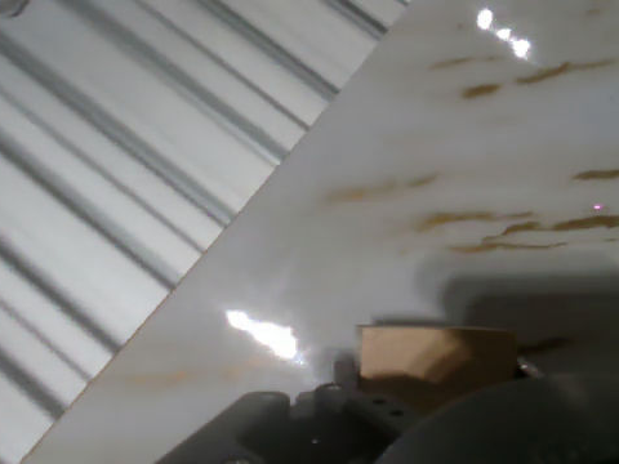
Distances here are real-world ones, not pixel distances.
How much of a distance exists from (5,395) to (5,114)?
150mm

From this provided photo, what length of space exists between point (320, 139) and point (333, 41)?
0.055m

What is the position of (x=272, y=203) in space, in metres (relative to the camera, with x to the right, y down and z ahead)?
(-0.019, -0.015, 0.310)

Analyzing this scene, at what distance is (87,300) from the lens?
312mm

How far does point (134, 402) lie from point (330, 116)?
0.592ft

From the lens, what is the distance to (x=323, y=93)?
12.45 inches

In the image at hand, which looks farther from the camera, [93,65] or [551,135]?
[93,65]

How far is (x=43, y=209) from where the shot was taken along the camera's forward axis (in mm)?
319

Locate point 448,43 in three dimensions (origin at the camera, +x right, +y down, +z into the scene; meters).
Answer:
(0.075, -0.102, 0.313)

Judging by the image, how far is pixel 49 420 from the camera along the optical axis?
30.6 cm

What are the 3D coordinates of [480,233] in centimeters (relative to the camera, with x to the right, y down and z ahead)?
(8.9, 0.1, 30.0)

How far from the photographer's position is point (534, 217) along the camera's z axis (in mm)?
299

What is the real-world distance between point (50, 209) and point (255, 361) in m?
0.137

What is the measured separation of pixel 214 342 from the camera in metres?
0.303

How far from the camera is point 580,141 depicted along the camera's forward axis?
30.2 cm

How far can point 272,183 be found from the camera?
1.022 feet

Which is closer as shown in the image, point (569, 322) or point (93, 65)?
point (569, 322)

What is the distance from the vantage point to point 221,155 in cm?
31.6

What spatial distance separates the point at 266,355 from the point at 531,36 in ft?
0.722

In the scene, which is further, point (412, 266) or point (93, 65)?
point (93, 65)

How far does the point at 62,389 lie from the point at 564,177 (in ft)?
0.927
